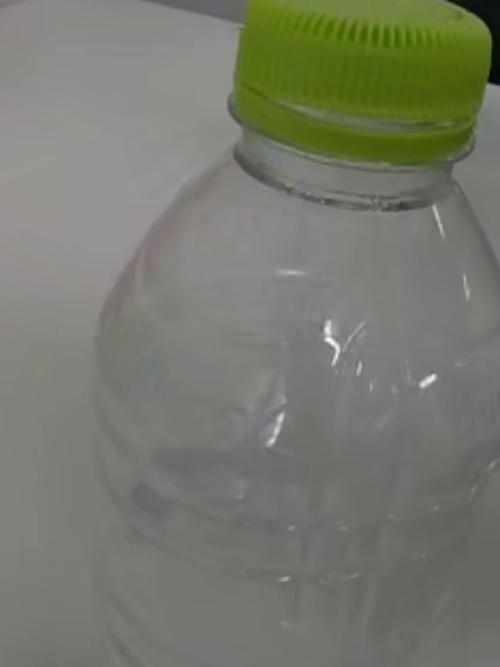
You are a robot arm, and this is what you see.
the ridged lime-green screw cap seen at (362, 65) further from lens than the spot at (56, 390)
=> no
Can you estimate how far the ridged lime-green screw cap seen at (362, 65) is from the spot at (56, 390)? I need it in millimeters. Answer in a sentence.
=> In the real scene, the spot at (56, 390) and the ridged lime-green screw cap seen at (362, 65) are separated by 276 mm, point to point.
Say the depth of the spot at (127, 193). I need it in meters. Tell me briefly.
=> The spot at (127, 193) is at a depth of 0.502 m.
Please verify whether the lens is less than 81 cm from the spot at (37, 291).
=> yes
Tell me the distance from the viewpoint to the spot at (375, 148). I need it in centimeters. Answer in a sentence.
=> The distance from the camera to the spot at (375, 148) is 9.9 cm.
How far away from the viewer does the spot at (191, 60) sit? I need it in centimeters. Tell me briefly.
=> The depth of the spot at (191, 60) is 71.8 cm.
